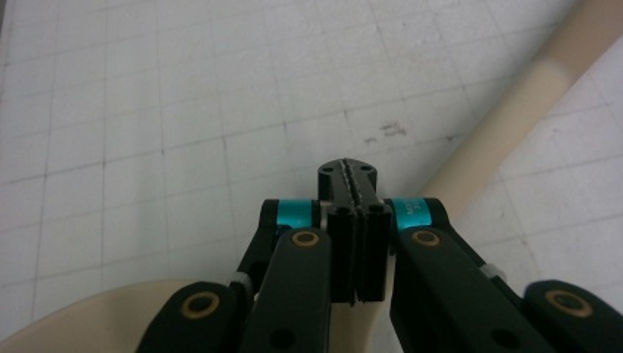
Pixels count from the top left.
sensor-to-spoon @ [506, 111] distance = 113 mm.
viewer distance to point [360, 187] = 82 mm.
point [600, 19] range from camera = 108 mm.
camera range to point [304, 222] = 76 mm.
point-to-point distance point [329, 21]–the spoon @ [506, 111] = 79 mm.
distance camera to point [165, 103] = 130 mm.
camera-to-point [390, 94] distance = 124 mm.
